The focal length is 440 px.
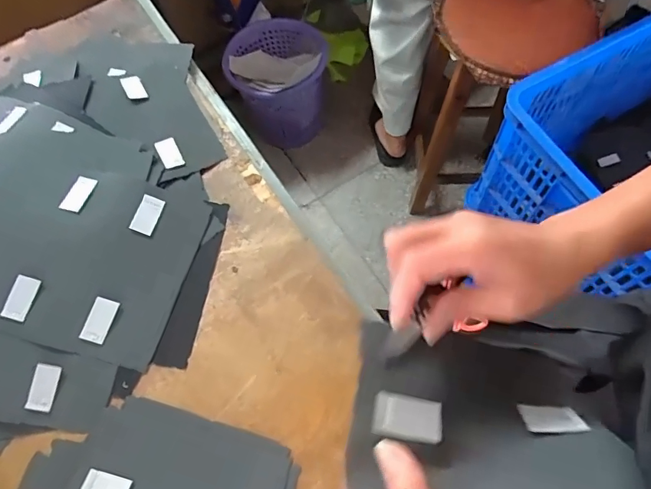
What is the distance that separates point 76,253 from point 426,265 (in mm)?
319

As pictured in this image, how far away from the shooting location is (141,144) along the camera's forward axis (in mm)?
471

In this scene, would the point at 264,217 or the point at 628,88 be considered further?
the point at 628,88

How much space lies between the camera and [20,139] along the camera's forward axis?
0.456 meters

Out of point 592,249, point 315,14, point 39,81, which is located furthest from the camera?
point 315,14

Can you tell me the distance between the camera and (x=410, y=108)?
1.199m

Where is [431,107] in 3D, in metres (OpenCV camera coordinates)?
(0.307, -0.397, 1.278)

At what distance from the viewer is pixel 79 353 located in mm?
379

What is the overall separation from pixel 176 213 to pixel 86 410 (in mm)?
186

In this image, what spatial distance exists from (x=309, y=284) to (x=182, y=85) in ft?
0.978

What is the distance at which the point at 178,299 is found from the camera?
16.17 inches

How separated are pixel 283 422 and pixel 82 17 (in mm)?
595

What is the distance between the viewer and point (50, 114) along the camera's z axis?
47.6 centimetres

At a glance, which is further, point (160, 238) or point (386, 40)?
point (386, 40)

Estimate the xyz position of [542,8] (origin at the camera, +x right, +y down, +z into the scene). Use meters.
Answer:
(0.499, -0.543, 1.010)

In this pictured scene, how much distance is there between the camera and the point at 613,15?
1.358 meters

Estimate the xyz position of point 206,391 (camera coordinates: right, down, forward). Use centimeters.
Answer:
(-10.0, 12.3, 37.4)

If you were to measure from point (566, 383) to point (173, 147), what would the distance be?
0.425 metres

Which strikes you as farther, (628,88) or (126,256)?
(628,88)

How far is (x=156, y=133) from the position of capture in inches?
18.82

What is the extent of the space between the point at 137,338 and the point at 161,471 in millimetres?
110

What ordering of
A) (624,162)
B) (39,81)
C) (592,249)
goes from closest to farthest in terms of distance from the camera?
1. (592,249)
2. (39,81)
3. (624,162)

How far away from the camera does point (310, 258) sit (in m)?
0.414
